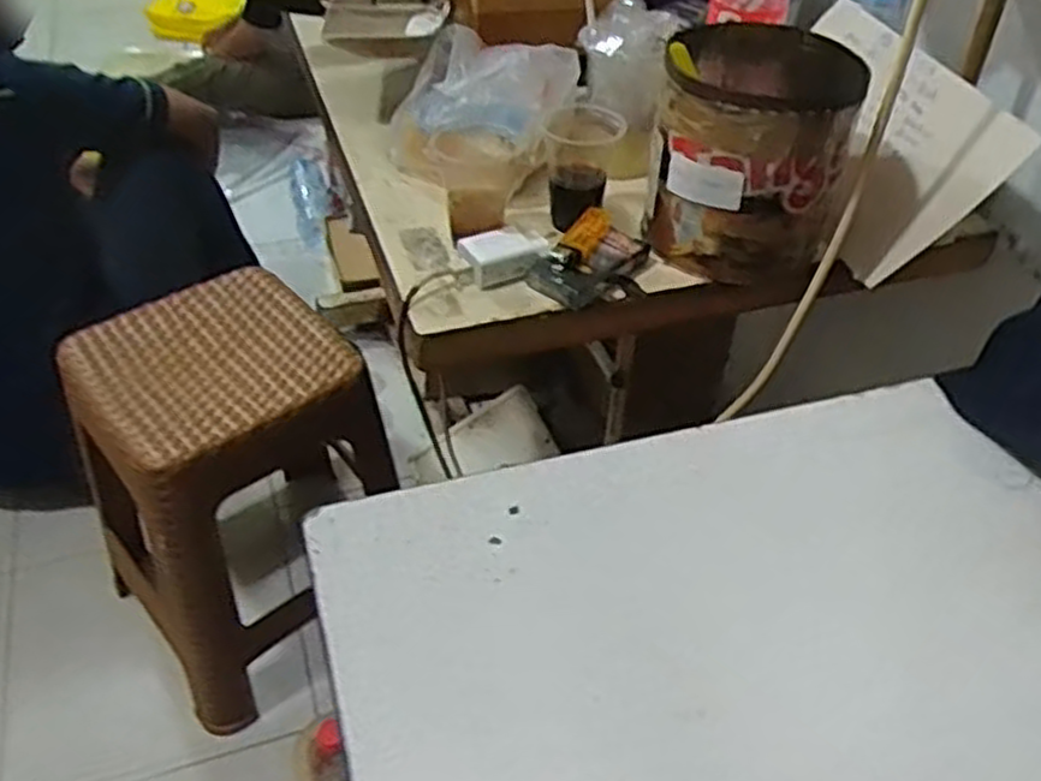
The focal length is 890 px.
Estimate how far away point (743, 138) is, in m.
0.655
